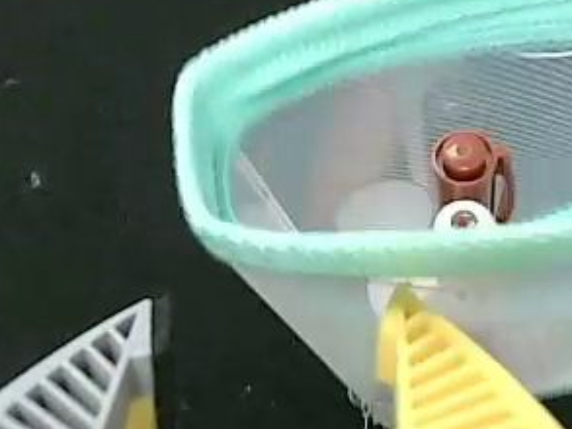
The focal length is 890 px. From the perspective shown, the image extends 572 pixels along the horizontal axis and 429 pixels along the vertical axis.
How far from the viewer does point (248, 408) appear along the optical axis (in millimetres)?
309

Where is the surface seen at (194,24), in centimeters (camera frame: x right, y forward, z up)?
(-4.1, 39.7, 8.6)

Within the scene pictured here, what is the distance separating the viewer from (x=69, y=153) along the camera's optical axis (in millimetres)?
347

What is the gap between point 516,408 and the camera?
10.5 cm

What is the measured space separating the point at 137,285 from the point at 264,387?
59mm

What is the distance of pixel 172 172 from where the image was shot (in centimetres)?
35.3

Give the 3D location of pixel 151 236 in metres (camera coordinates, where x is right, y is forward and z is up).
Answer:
(-0.051, 0.335, -0.009)

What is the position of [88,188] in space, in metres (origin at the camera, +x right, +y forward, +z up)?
(-0.077, 0.341, 0.010)

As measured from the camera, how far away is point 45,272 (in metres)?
0.319

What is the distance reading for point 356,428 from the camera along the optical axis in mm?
314

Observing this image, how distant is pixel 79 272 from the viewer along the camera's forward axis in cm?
32.2

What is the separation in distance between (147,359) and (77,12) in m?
0.304

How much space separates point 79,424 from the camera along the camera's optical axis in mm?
102

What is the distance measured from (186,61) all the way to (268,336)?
0.132 metres

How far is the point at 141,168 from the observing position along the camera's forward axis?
1.150ft
